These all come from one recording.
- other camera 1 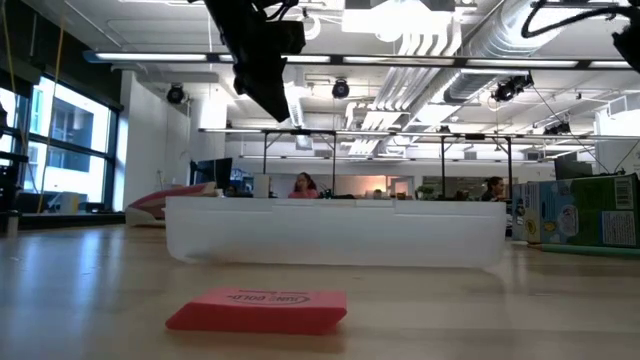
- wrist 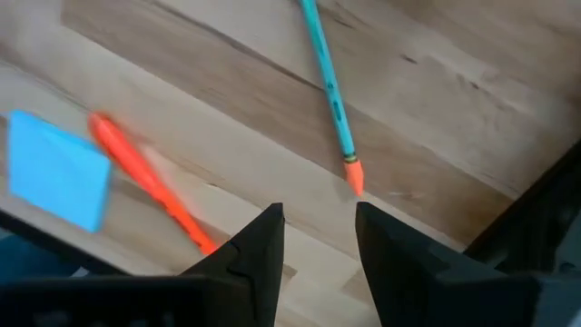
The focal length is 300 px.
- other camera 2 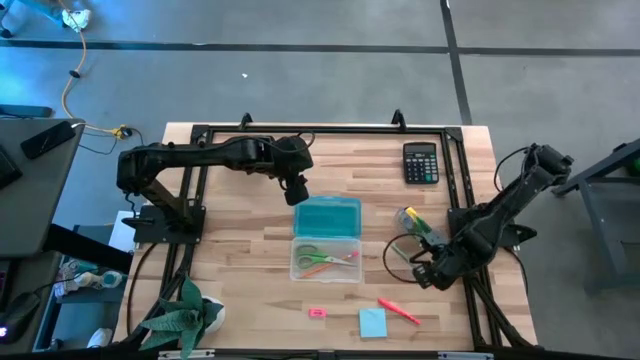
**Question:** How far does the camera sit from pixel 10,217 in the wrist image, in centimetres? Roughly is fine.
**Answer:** 26

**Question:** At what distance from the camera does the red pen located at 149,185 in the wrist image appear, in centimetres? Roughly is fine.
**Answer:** 22

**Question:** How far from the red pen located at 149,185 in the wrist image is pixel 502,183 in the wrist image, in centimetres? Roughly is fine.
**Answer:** 24

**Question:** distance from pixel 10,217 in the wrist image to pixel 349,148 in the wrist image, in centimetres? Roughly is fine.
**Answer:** 31

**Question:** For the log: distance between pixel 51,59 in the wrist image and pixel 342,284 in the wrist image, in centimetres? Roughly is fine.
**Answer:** 27

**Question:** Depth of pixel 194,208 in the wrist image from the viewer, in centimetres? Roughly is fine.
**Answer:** 23

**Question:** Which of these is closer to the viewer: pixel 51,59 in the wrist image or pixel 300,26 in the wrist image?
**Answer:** pixel 300,26 in the wrist image

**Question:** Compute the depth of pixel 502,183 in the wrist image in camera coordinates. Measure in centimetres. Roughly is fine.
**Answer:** 19

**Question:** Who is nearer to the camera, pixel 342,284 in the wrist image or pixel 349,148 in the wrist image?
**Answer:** pixel 349,148 in the wrist image

